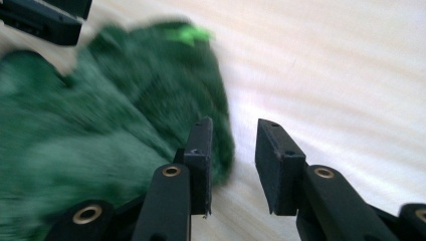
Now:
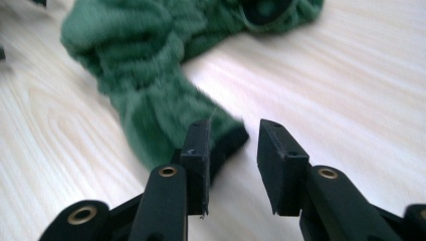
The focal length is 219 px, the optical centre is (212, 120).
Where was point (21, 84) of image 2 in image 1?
out of view
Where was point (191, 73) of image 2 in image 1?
out of view
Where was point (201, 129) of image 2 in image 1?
on the gripper
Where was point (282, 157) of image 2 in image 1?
on the gripper
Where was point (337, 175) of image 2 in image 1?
on the gripper
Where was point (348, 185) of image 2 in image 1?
on the gripper
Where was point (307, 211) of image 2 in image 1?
on the gripper
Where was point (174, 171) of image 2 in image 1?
on the gripper
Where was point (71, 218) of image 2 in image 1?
on the gripper
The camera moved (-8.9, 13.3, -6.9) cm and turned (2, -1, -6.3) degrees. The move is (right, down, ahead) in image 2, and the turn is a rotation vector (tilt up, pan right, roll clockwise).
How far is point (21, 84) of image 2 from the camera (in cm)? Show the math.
Match in image 1: out of view, so can't triangulate
Depth by eye: about 19.9 cm
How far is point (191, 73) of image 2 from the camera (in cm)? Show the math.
Match in image 1: out of view, so can't triangulate
Depth by eye: about 18.7 cm
